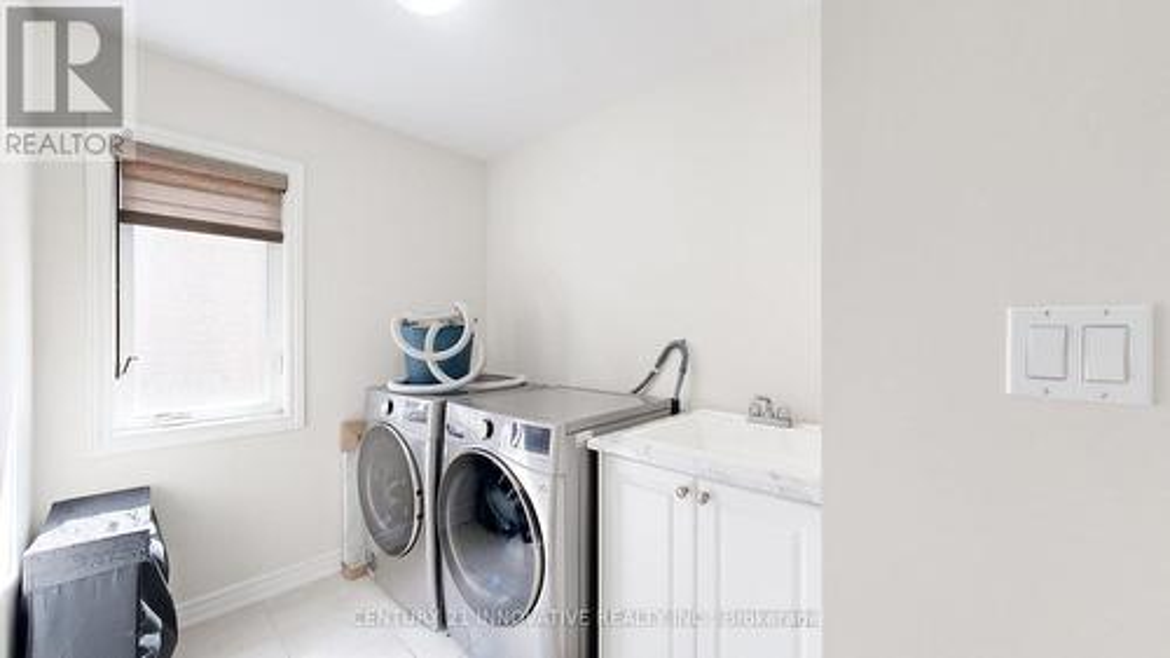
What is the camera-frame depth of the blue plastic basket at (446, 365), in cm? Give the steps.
Edge pixels: (403, 353), (472, 353)
Actual span parallel to the image plane: about 31.4 cm
Span in the image = 472 - 403 = 69 px
Focal length: about 480 px
Depth = focal length * actual span / span in the image = 480 * 31.4 / 69 = 218.4 cm
